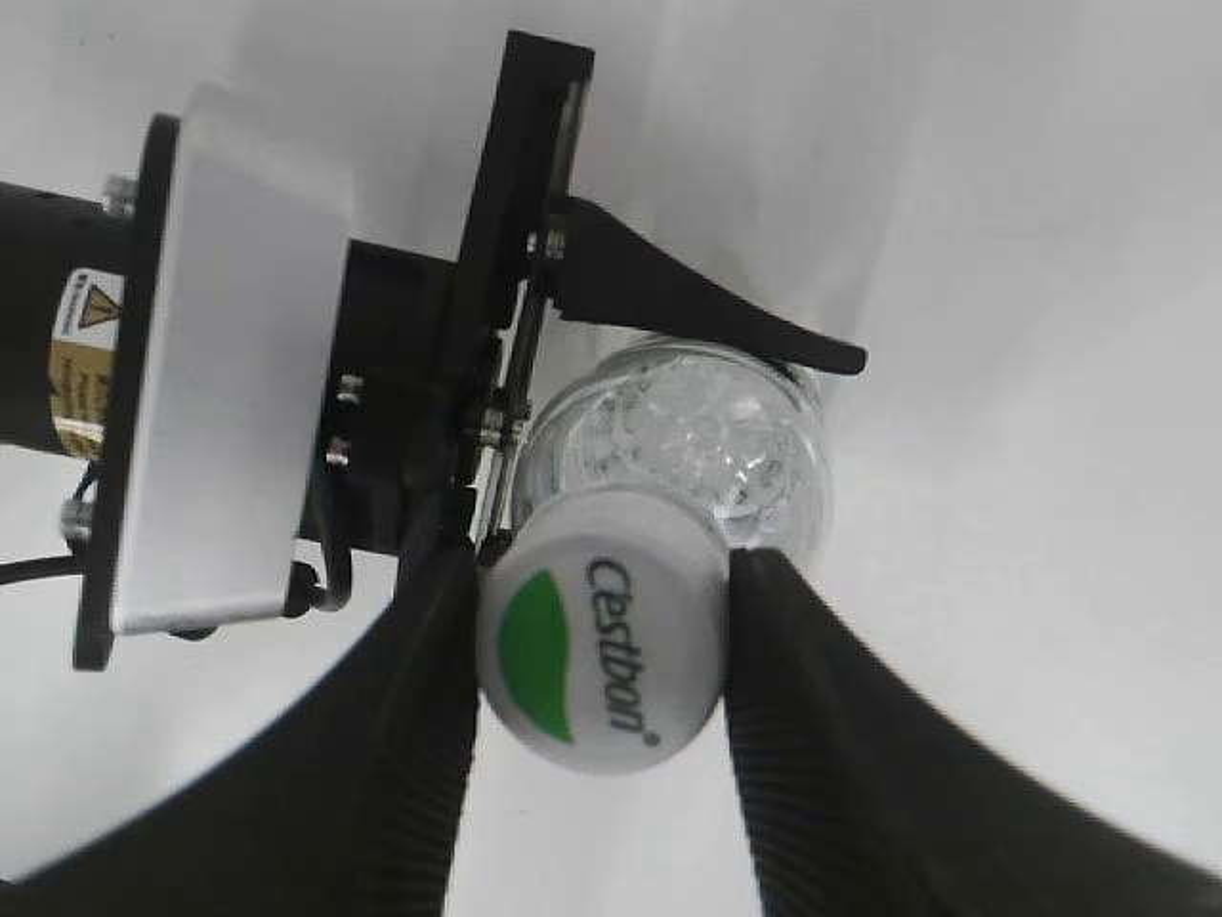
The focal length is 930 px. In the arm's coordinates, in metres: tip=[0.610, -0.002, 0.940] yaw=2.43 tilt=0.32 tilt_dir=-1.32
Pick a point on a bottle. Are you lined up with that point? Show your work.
Bottle: at (680, 457)
Going straight down, the gripper lands at: (606, 620)
Gap right in the picture: about -0.002 m
Gap up in the picture: about 0.004 m
Picture right, in the arm's axes = (cos(yaw), sin(yaw)) = (cos(2.43), sin(2.43)) = (-0.757, 0.653)
Picture up, in the arm's axes = (-sin(yaw), cos(yaw)) = (-0.653, -0.757)
Move = gap right * picture right + gap up * picture up = -0.002 * (-0.757, 0.653) + 0.004 * (-0.653, -0.757) = (-0.001, -0.004) m
New position = tip + move = (0.610, -0.002) + (-0.001, -0.004) = (0.609, -0.006) m
Distance to move = sqrt((-0.001)^2 + (-0.004)^2) = 0.004 m
Lined up (within 0.02 m)? 0.004 < 0.02, so yes
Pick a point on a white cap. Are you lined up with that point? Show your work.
White cap: at (600, 635)
Going straight down, the gripper lands at: (606, 620)
Gap right in the picture: about 0.002 m
Gap up in the picture: about 0.003 m
Picture right, in the arm's axes = (cos(yaw), sin(yaw)) = (cos(2.43), sin(2.43)) = (-0.757, 0.653)
Picture up, in the arm's axes = (-sin(yaw), cos(yaw)) = (-0.653, -0.757)
Move = gap right * picture right + gap up * picture up = 0.002 * (-0.757, 0.653) + 0.003 * (-0.653, -0.757) = (-0.003, -0.001) m
New position = tip + move = (0.610, -0.002) + (-0.003, -0.001) = (0.607, -0.003) m
Distance to move = sqrt((-0.003)^2 + (-0.001)^2) = 0.003 m
Lined up (within 0.02 m)? 0.003 < 0.02, so yes
